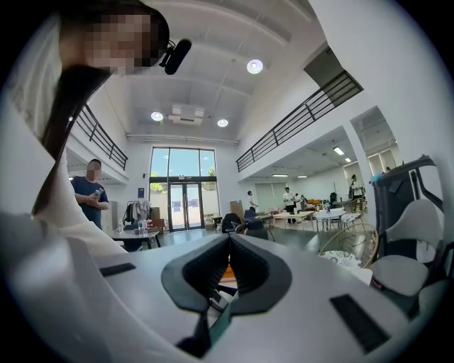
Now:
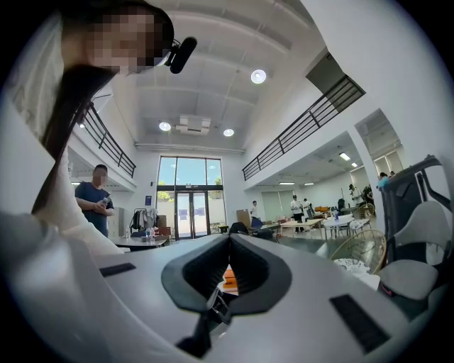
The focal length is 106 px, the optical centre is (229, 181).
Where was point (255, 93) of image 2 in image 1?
[250, 84]
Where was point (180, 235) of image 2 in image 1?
[174, 227]
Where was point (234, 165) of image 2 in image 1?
[228, 156]
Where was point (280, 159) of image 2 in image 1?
[274, 151]
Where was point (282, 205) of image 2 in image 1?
[275, 196]
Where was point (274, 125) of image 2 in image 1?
[269, 116]
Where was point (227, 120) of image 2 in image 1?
[221, 110]
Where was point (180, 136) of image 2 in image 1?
[173, 126]
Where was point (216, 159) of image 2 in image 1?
[210, 150]
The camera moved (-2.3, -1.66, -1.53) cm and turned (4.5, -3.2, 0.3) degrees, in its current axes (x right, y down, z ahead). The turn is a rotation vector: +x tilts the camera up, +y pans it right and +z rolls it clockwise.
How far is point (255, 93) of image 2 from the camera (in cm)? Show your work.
Match in image 1: (250, 84)
Lens distortion: too large to triangulate
Estimated depth ≈ 374.9 cm
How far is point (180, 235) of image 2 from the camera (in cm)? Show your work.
Match in image 1: (174, 227)
Lens distortion: too large to triangulate
Estimated depth ≈ 430.3 cm
